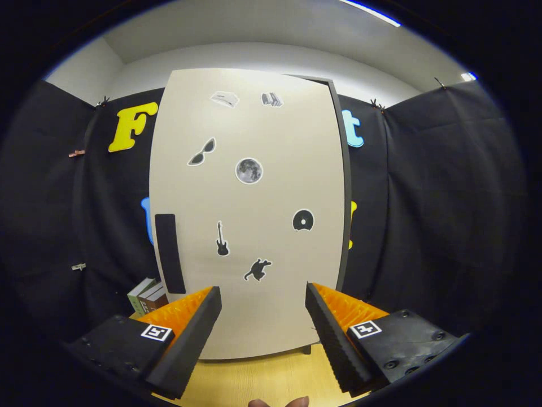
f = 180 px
the spot at pixel (367, 144) camera depth = 88.7 cm
the spot at pixel (363, 246) range from camera = 90.2 cm
the spot at pixel (344, 107) camera depth = 87.7 cm
camera depth of the spot at pixel (377, 314) = 7.6 cm
